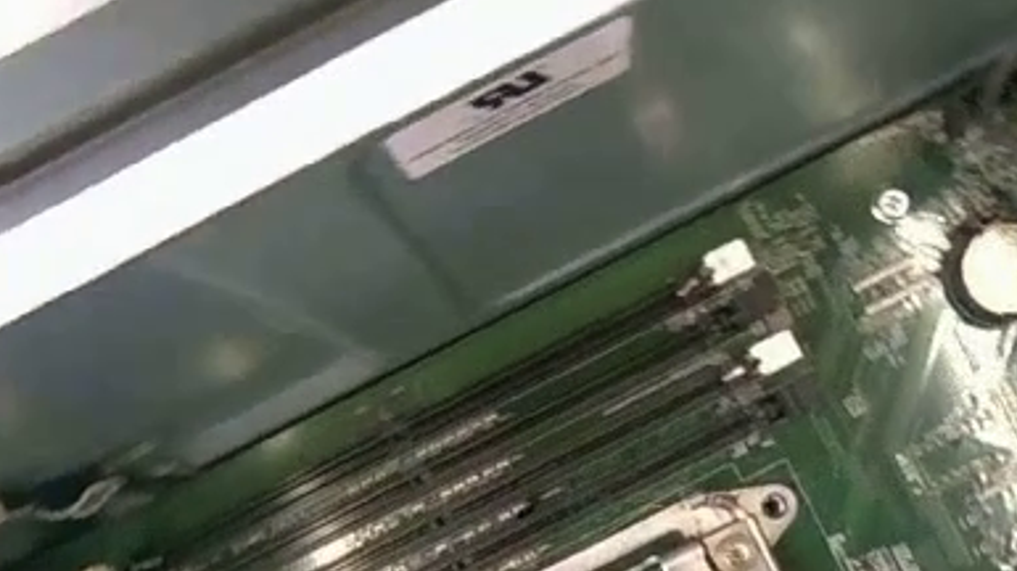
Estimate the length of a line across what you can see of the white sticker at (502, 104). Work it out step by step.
True size: about 3.0 cm
Edge pixels: (395, 160), (630, 39)
Apparent size = sqrt((630 - 395)^2 + (160 - 39)^2) = 264 px
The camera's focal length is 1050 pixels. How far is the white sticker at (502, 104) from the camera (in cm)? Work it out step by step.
Depth = focal length * true size / apparent size = 1050 * 3.0 / 264 = 11.9 cm
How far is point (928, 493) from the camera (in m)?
0.224
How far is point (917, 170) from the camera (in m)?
0.226
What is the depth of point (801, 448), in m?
0.225
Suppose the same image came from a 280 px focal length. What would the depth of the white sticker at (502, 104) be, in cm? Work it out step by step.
Depth = focal length * true size / apparent size = 280 * 3.0 / 264 = 3.2 cm
